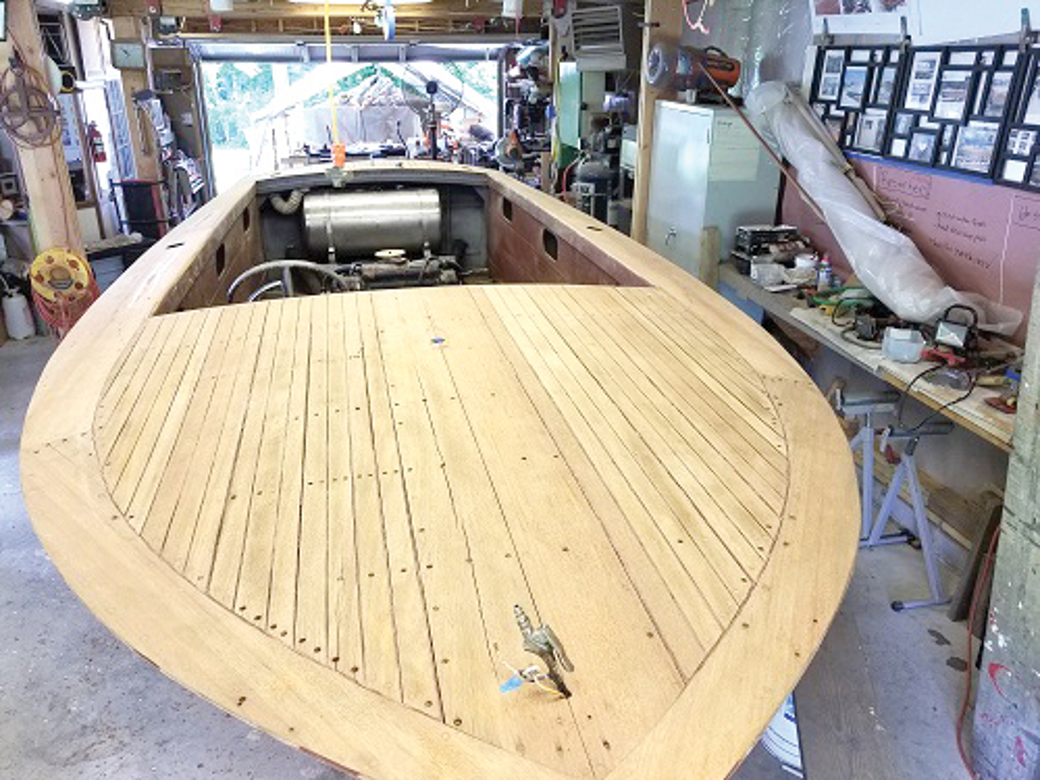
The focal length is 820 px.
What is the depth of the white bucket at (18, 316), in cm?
518.4
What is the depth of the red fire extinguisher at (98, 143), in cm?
752.7
